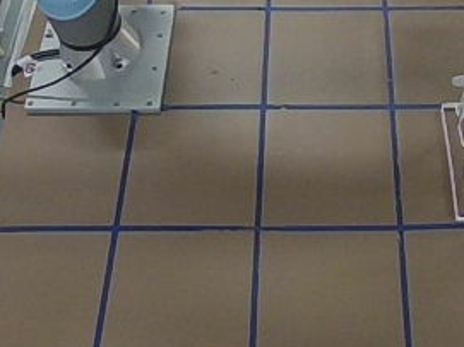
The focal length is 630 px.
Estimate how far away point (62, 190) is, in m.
1.096
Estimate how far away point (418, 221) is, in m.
1.066
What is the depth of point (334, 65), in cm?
122.4
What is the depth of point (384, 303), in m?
1.000
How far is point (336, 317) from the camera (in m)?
0.990
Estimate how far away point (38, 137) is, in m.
1.151
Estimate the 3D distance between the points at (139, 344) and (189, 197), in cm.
25.2
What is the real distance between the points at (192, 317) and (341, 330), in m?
0.236
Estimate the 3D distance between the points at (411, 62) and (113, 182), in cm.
60.0
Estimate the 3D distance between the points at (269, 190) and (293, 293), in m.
0.187
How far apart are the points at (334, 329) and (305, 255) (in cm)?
12.8
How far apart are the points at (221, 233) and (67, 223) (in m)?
0.263
